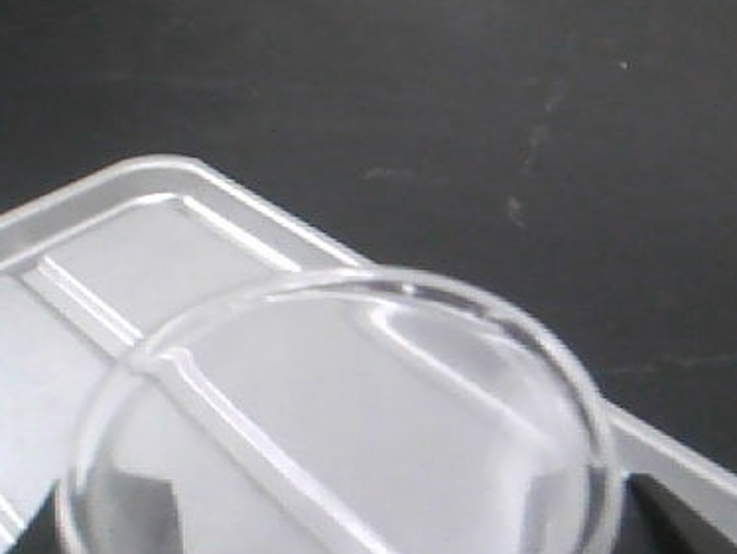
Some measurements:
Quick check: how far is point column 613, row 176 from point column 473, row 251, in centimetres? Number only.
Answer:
5.4
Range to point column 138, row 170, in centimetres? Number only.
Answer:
25.9
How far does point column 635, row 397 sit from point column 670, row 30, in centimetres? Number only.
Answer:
19.5
